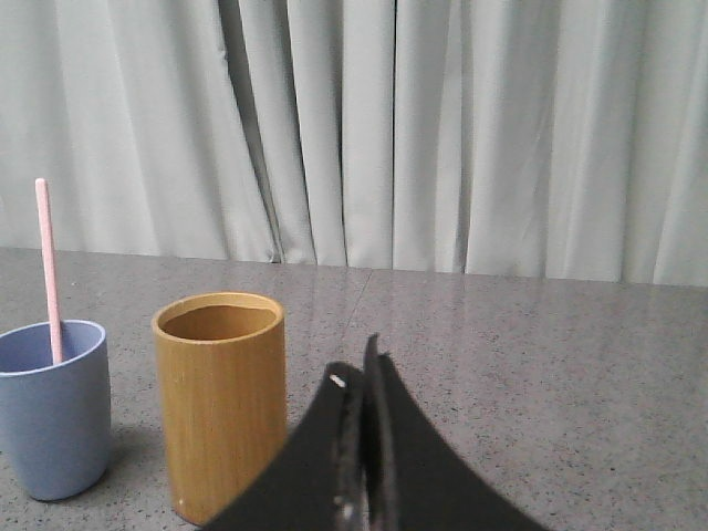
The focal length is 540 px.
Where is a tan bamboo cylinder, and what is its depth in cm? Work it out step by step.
Pixel: (219, 342)
Edges: (162, 413), (284, 400)
Span in the image = sqrt((284 - 162)**2 + (413 - 400)**2) = 123 px
Actual span ~ 7.5 cm
Distance from the camera = focal length * actual span / span in the image = 540 * 7.5 / 123 = 32.9 cm
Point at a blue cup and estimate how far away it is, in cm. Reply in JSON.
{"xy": [55, 406], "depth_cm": 34.5}
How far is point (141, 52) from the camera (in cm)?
79.2
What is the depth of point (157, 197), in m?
0.86
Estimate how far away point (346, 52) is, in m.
0.76
